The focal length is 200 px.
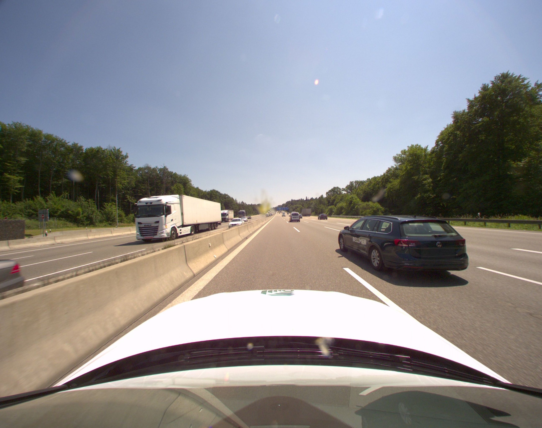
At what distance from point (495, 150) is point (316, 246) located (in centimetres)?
3730

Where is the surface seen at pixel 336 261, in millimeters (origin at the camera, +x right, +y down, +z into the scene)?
(1916, 1505, 6320)

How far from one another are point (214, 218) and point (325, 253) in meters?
23.7

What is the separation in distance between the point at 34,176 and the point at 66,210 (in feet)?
107

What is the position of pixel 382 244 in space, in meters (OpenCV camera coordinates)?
(2.62, 0.76, 4.92)

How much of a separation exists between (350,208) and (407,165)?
24951 millimetres

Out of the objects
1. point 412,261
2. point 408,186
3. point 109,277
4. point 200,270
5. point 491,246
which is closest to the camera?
point 109,277

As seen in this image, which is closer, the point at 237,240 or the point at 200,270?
the point at 200,270

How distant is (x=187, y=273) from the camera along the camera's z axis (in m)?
4.78

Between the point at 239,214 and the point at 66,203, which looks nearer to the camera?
the point at 66,203

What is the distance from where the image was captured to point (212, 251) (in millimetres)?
7006

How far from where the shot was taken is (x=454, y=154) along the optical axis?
34.6 meters

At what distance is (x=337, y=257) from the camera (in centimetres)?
687

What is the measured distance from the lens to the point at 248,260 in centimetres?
664

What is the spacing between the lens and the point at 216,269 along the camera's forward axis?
5663 mm

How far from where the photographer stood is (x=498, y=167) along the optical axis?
2902 centimetres

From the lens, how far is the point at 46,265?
458cm

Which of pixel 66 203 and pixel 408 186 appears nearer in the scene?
pixel 408 186

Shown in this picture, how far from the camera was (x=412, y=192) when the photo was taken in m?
44.5

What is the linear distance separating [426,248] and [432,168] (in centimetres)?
5063

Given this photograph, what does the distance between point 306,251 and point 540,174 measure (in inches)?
1404

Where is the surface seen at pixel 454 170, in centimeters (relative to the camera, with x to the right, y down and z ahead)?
(3161, -737, 3576)

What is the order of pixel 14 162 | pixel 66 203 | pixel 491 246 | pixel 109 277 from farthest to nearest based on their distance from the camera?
pixel 14 162 → pixel 66 203 → pixel 491 246 → pixel 109 277
